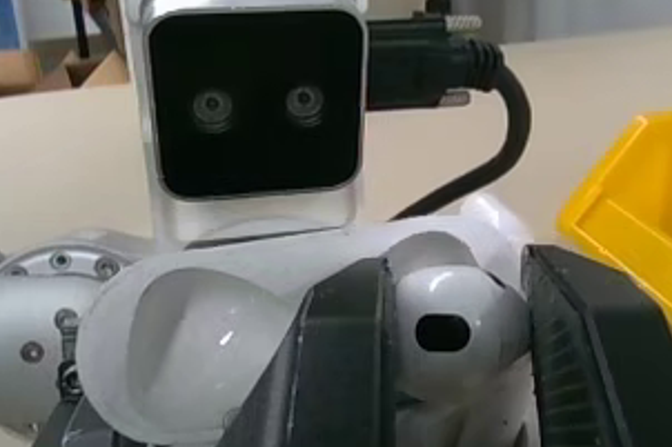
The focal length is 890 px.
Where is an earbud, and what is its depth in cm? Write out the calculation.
Position in the image: (450, 325)
Edge pixels: (461, 265), (461, 401)
Apparent size = 401 - 265 = 136 px
Physical size ~ 1.5 cm
Distance = focal length * physical size / apparent size = 890 * 1.5 / 136 = 9.8 cm
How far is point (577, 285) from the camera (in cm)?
8.4
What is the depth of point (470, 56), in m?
0.190
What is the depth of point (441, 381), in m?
0.095
